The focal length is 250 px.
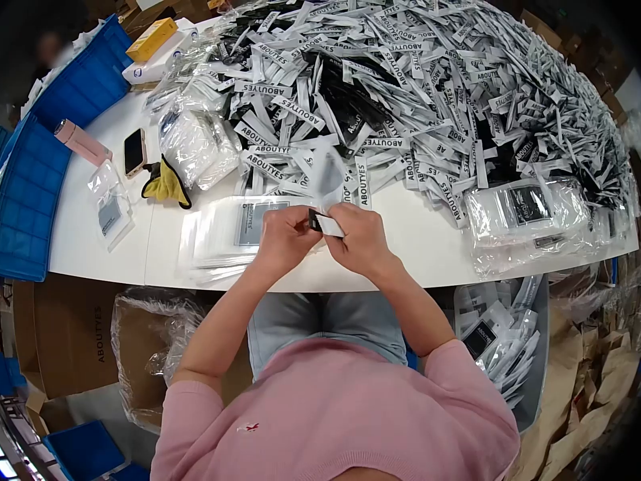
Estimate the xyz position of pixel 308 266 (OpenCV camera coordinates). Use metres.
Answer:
(-0.022, 0.049, 0.452)

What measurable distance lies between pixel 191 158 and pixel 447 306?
0.705m

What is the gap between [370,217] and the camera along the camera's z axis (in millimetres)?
296

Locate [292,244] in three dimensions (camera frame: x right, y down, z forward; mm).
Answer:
(-36, 5, 307)

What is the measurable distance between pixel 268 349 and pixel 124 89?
1115 mm

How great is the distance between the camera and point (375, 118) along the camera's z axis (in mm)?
466

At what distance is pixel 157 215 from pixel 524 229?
0.817 m

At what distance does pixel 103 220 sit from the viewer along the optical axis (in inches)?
18.42

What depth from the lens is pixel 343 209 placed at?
1.002 feet

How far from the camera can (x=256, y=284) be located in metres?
0.306

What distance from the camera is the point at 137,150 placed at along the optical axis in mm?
590

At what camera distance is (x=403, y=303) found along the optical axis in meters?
0.325

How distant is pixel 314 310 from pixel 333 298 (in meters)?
0.057

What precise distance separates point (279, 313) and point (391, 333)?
271mm

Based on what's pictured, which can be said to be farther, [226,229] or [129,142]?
[129,142]

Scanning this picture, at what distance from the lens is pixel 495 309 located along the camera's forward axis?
55.9 cm

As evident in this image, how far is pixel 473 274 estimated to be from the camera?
17.42 inches

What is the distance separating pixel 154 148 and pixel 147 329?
61.7 centimetres

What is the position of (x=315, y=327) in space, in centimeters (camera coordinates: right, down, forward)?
(-1.0, 21.4, 58.0)
